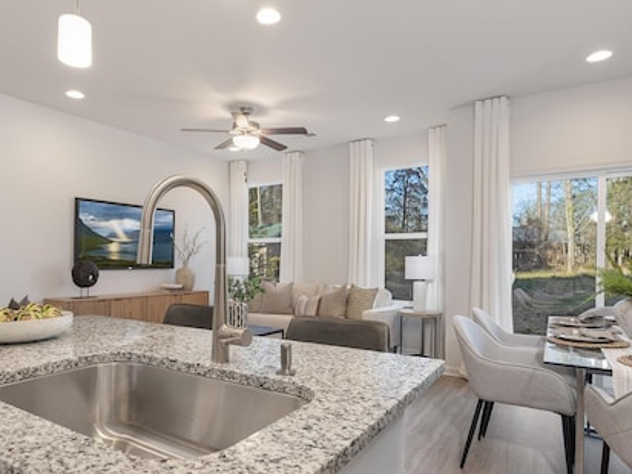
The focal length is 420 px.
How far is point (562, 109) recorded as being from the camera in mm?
4081

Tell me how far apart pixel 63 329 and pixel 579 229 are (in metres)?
4.33

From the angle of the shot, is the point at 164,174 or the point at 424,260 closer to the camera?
the point at 424,260

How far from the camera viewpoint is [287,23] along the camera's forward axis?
283 cm

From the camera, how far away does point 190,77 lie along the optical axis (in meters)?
3.57

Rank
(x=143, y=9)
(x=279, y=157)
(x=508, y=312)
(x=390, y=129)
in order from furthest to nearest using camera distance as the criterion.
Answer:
1. (x=279, y=157)
2. (x=390, y=129)
3. (x=508, y=312)
4. (x=143, y=9)

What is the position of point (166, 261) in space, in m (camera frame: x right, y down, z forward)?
(-2.01, 0.34, 5.42)

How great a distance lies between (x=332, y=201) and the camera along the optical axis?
5806 millimetres

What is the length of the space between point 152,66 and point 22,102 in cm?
166

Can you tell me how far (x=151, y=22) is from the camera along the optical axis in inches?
108

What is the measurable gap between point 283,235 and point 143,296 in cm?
216

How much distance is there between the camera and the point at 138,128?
490 centimetres

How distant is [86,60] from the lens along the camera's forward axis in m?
1.40

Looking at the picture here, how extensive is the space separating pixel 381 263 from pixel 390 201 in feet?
2.63

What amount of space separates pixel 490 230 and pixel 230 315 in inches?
111

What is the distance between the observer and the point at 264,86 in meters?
3.78

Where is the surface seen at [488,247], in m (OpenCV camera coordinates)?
(1.66, 0.12, 4.20)

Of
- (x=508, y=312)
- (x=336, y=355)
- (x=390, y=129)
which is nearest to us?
(x=336, y=355)

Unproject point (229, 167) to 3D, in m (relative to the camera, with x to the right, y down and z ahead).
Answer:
(-1.39, -1.07, 6.56)

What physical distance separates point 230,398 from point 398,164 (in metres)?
4.71

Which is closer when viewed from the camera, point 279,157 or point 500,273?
point 500,273

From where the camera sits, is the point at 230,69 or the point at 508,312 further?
the point at 508,312

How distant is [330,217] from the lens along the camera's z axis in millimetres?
5812
